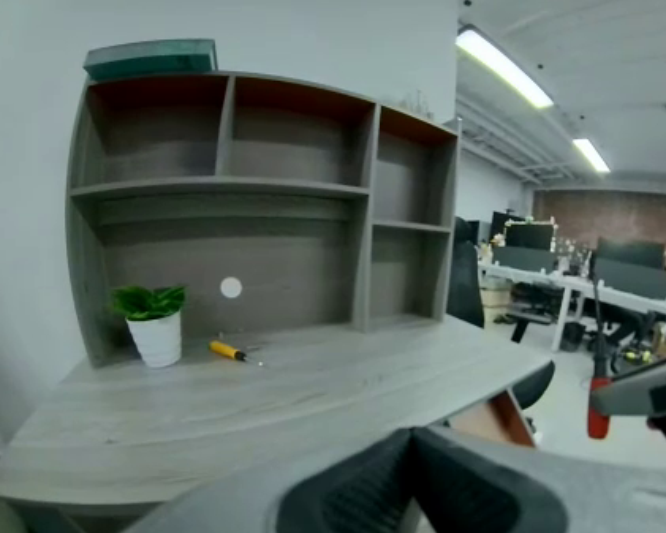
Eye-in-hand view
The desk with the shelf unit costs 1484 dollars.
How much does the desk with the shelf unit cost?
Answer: The desk with the shelf unit costs 1484 dollars.
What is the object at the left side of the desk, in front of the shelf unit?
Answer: A green plant in a white pot
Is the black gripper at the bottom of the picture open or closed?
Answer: It looks closed
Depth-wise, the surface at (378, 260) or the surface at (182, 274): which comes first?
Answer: the surface at (182, 274)
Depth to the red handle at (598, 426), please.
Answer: 8.9 cm
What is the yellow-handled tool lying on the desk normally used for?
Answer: Turning screws
